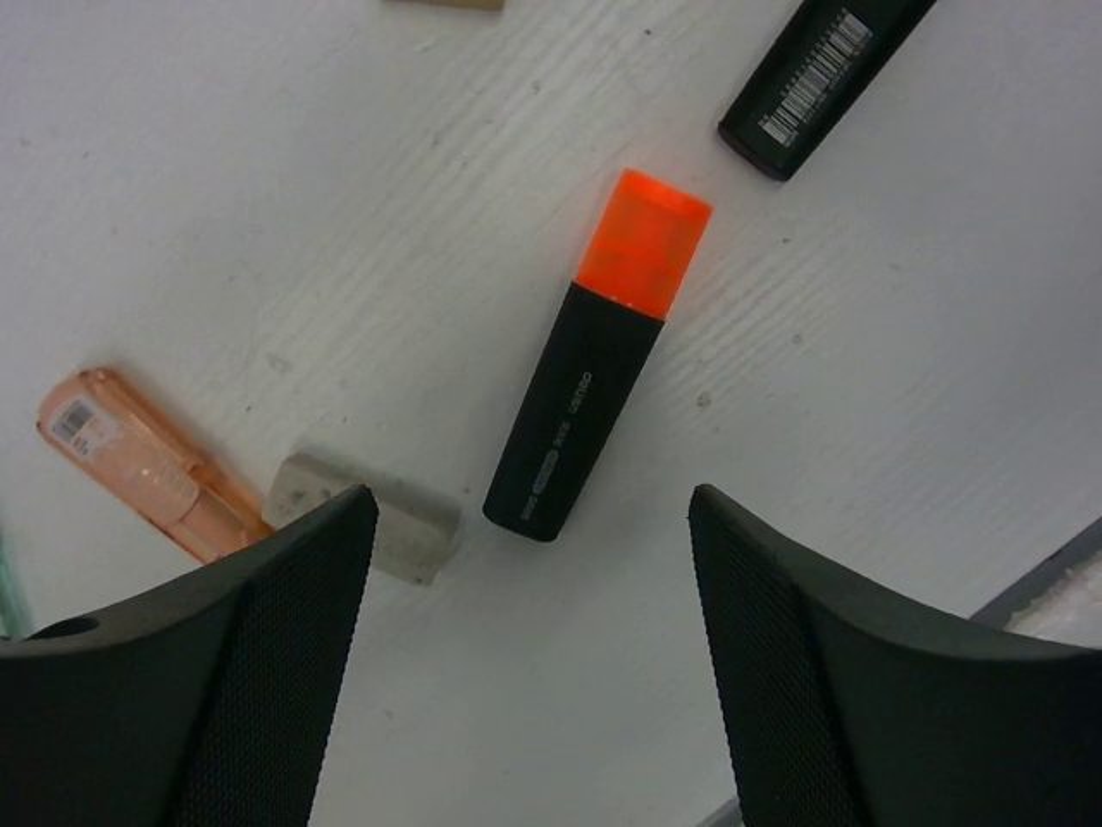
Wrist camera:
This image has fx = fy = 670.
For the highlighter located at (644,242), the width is 1.0in.
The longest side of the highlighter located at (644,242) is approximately 4.0in.
